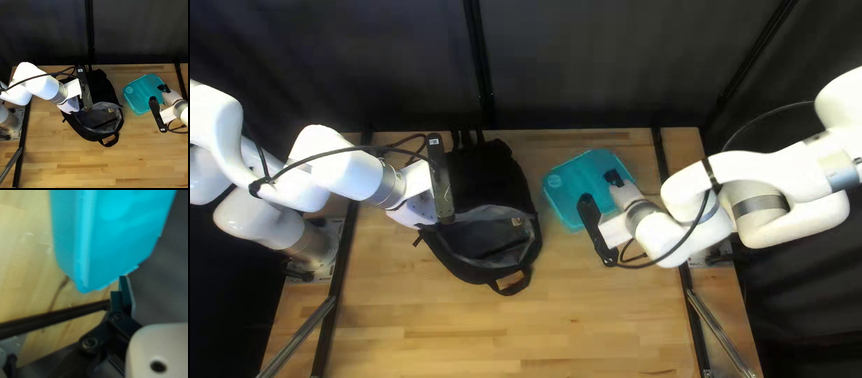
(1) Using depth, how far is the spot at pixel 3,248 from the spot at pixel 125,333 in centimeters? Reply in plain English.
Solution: distance from the spot at pixel 3,248 to the spot at pixel 125,333 is roughly 19.5 cm
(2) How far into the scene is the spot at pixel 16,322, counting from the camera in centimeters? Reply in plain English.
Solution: From the viewpoint of this photo, the spot at pixel 16,322 is 31.6 cm away.
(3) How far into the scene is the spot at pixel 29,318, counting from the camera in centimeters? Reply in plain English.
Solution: The distance between the lens and the spot at pixel 29,318 is 33.5 cm.
